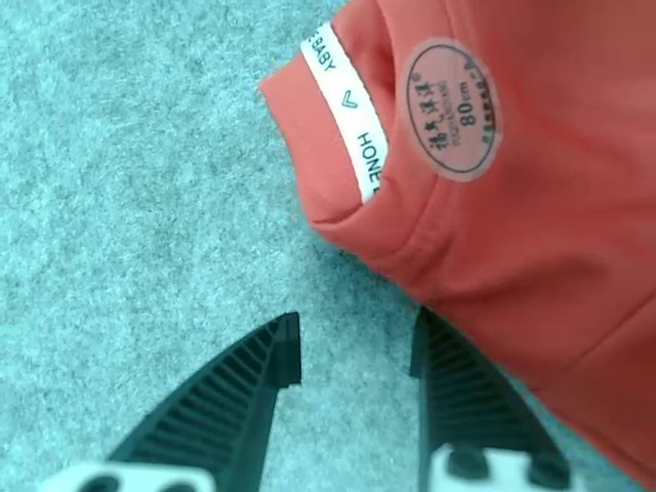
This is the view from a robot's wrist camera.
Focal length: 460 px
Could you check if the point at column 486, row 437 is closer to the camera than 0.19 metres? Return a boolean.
True
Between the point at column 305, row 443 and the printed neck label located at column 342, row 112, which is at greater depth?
point at column 305, row 443
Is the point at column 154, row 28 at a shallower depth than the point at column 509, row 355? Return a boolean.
False
